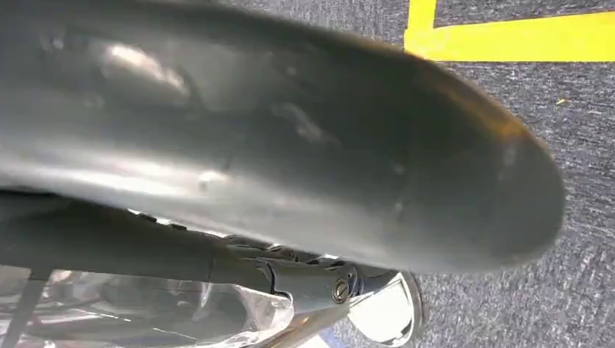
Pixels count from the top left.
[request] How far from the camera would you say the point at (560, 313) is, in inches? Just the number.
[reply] 19.5
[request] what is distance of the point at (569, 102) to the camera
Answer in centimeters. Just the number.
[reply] 39.6
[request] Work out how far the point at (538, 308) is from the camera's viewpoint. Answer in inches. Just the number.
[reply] 20.4
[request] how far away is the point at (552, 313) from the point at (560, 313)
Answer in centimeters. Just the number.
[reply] 1.2
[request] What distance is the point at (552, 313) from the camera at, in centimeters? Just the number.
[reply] 50.4
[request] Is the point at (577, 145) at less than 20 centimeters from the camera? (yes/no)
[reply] no
